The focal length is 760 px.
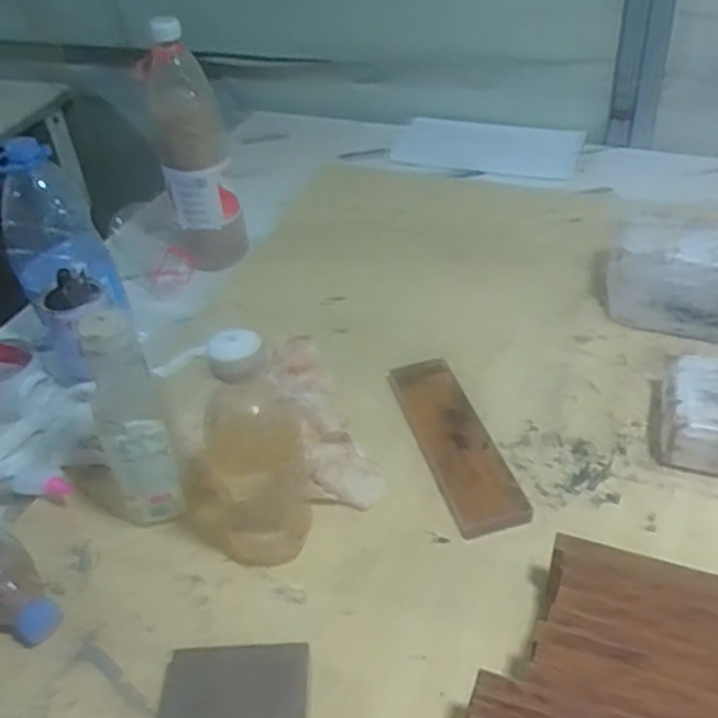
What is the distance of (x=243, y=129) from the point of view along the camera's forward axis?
1232 millimetres

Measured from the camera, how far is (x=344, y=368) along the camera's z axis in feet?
2.636

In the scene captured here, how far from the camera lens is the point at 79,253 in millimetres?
851

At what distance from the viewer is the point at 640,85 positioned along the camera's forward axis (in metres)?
1.150

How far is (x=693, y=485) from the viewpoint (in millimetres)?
672

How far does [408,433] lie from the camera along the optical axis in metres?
0.736

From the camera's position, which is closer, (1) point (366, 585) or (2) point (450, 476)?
(1) point (366, 585)

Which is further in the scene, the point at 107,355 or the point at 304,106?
the point at 304,106

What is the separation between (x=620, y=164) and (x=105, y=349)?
88.9 centimetres

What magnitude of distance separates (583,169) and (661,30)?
218mm

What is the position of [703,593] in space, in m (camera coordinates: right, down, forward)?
(0.231, 0.157, 0.511)

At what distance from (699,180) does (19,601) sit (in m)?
1.031

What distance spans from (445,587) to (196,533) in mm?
219

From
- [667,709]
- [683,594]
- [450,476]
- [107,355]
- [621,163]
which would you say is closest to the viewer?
[667,709]

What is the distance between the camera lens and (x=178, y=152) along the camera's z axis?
89.6 centimetres

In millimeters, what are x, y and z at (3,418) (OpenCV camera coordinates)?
(-365, 61, 787)

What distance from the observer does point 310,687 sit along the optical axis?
54.4 cm

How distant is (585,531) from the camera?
645mm

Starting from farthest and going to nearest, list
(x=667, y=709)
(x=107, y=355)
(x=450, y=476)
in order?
(x=450, y=476) > (x=107, y=355) > (x=667, y=709)

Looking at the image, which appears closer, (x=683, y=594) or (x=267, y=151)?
(x=683, y=594)

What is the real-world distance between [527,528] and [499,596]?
0.223 feet

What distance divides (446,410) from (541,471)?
104mm

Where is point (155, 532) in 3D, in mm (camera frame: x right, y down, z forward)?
(-176, 150, 662)
